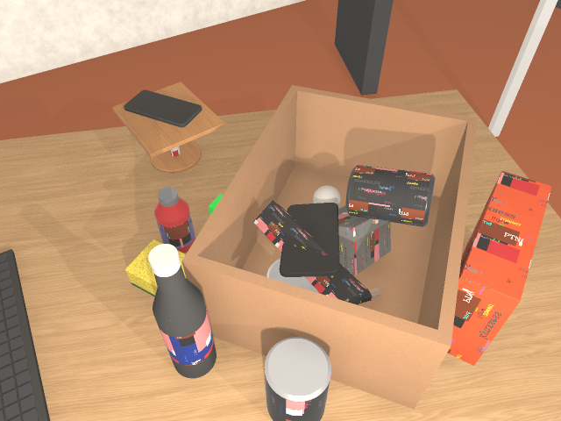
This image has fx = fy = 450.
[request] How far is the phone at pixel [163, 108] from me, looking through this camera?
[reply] 841 millimetres
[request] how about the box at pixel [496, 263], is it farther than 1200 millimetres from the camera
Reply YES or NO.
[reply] NO
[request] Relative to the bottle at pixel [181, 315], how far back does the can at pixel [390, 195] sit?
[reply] 118 millimetres
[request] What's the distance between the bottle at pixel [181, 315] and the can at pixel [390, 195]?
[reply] 313 millimetres
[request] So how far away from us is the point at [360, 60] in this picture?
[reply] 2296 millimetres
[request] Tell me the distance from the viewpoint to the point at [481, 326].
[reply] 559 millimetres
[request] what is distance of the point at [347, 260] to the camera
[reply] 633 millimetres
